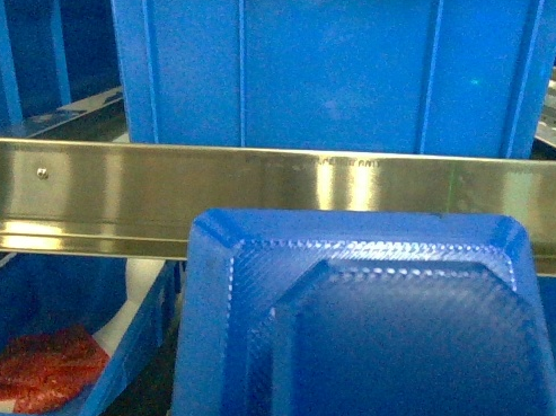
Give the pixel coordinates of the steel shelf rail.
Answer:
(148,185)

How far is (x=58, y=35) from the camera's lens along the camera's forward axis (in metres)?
0.472

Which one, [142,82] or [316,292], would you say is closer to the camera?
[316,292]

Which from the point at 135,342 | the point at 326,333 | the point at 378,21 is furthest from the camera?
the point at 135,342

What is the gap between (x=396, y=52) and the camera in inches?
12.55

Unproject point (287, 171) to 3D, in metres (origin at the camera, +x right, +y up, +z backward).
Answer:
(0.006, 0.026, -0.323)

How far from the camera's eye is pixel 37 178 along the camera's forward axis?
0.340 metres

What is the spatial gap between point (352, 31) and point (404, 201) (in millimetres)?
127

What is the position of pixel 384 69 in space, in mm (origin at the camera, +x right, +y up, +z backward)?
(76, 100, -325)

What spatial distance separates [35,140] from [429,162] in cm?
28.4

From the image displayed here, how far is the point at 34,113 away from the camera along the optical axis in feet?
1.446

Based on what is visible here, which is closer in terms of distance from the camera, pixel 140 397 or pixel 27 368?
pixel 140 397

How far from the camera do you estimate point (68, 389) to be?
0.799 meters

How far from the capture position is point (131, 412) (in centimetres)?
6.8

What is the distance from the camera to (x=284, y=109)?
1.121 ft

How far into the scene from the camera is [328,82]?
1.086 ft

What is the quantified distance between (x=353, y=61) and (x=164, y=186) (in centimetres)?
16.2

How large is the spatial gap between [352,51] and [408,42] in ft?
0.130
